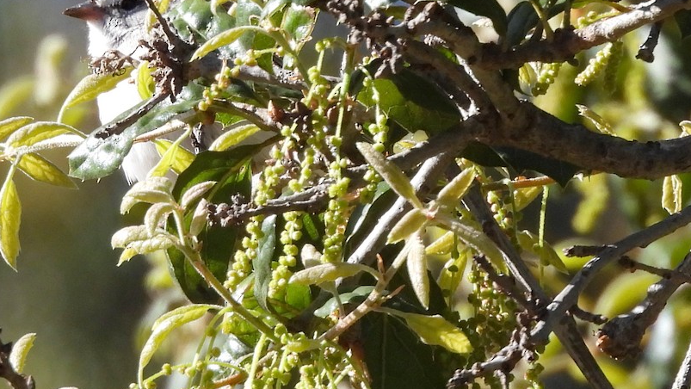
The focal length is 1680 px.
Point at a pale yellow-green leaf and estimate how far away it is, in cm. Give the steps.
Pixel: (8, 222)
Opposite edges: (7, 177), (12, 268)
Size in the image = sqrt((12 - 7)**2 + (268 - 177)**2) = 91 px
Physical size ~ 2.1 cm
Distance from the camera = focal length * physical size / size in the image = 1680 * 2.1 / 91 = 38.8 cm
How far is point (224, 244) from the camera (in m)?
0.39
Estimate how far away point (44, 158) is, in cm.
39.2
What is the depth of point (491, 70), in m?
0.35
